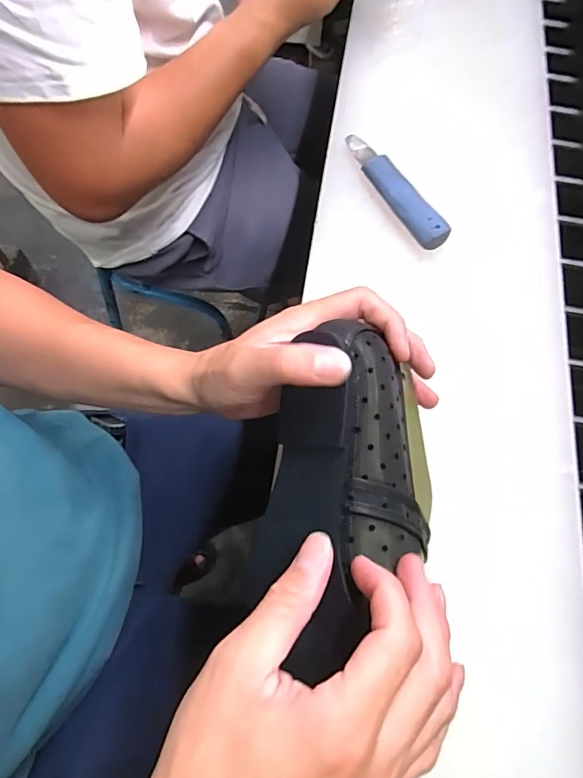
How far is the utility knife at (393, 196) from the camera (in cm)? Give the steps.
Edges: (345, 138), (442, 244)
True span across the view ≈ 14.3 cm
Apparent span = √((442 − 345)² + (244 − 138)²) = 144 px
Focal length ≈ 480 px
Depth = focal length × true span ÷ apparent span = 480 × 14.3 ÷ 144 = 47.7 cm
